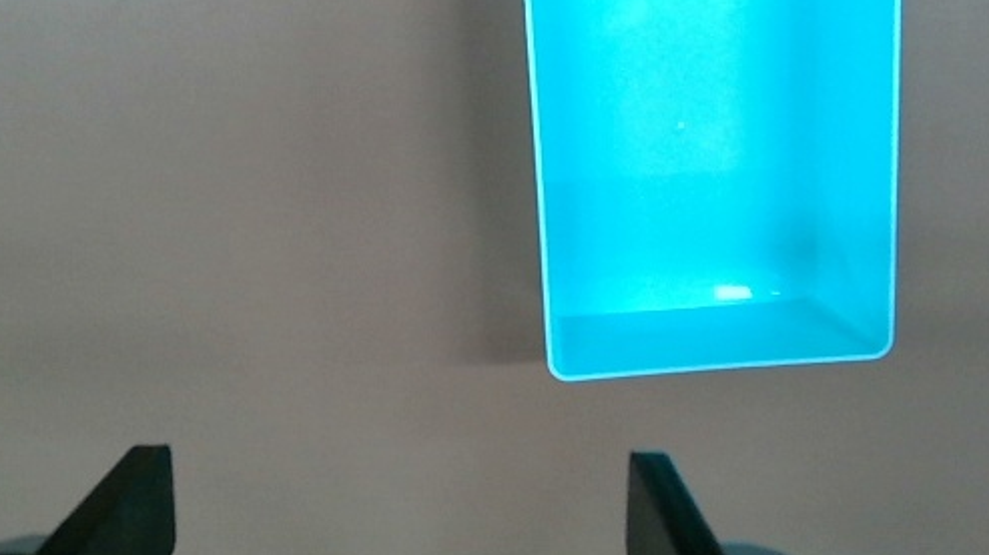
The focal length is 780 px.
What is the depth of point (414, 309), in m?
0.637
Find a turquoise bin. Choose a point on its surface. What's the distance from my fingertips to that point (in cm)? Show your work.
Where the fingertips would meet: pixel (407, 467), depth ~ 16.4 cm
Turquoise bin: pixel (715, 31), depth ~ 58.8 cm
Ahead = object depth - fingertip depth = 58.8 - 16.4 = 42.4 cm
Right of the fingertips ~ 20.6 cm
Down from the fingertips ~ -17.7 cm
Distance = sqrt(ahead**2 + right**2 + down**2) = sqrt(42.4**2 + 20.6**2 + (-17.7)**2) = 50.4 cm
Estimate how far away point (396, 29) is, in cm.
59.9
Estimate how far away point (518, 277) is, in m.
0.630
